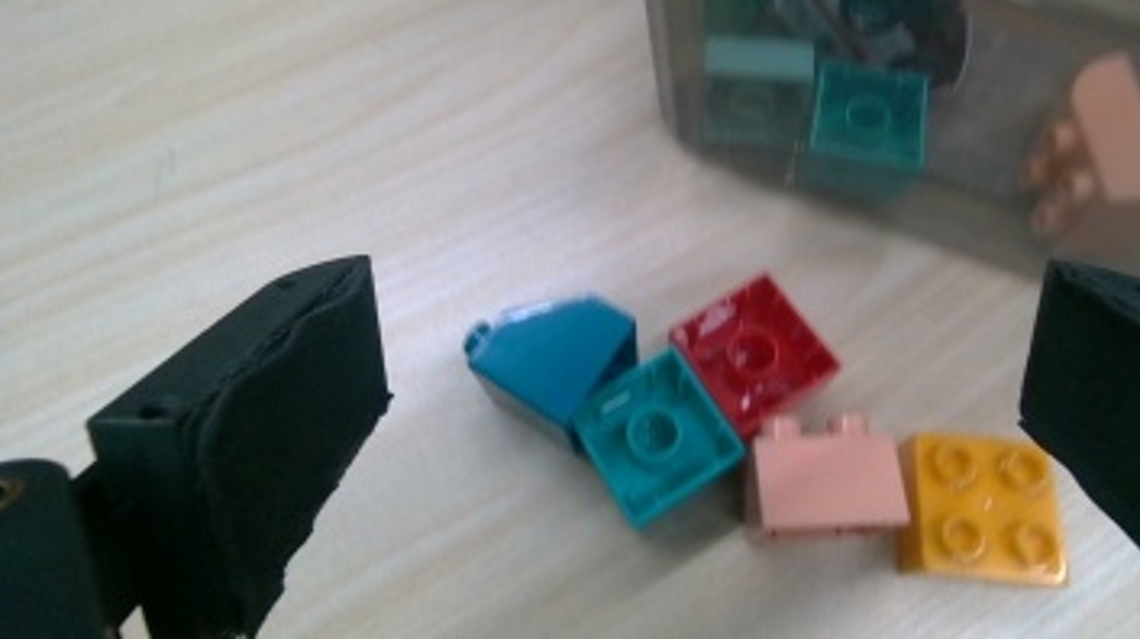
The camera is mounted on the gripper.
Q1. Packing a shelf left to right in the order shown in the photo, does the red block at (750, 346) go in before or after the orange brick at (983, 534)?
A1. before

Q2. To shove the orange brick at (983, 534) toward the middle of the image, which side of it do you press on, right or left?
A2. right

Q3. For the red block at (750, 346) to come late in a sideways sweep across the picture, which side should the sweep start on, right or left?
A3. left

